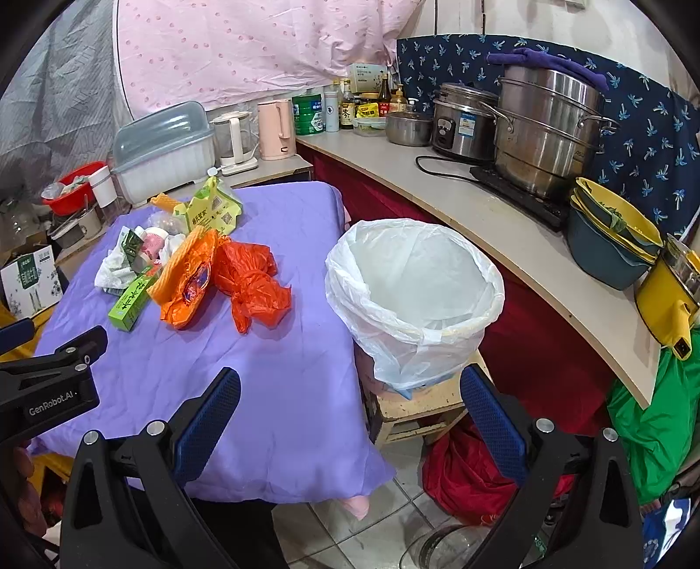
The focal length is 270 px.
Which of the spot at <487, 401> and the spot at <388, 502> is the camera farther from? It's the spot at <388, 502>.
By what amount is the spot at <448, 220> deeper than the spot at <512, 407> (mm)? The spot at <448, 220> is farther by 408 mm.
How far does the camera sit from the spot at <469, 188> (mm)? 590 mm from the camera.
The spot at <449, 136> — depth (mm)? Roughly 708 mm from the viewpoint.
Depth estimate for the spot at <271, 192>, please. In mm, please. I'd estimate 637 mm.
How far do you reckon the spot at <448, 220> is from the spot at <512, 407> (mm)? Just about 463 mm.
